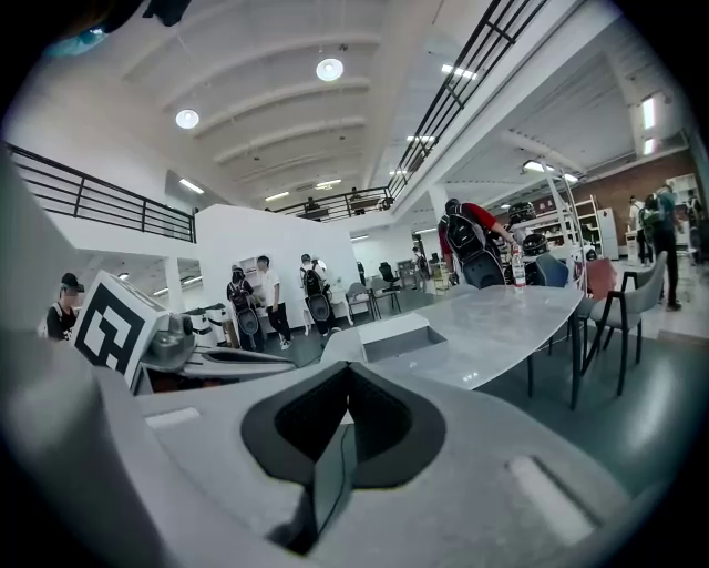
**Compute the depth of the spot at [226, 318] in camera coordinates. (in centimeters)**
That's 322.4cm.

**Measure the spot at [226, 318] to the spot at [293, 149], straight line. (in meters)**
I'd say 5.913m.

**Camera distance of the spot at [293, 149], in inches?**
I'd estimate 195.5in.

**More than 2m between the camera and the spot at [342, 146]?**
Yes

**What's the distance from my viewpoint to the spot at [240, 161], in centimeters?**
It's roughly 468.9cm from the lens.

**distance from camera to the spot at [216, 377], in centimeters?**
Looks like 9.5cm.

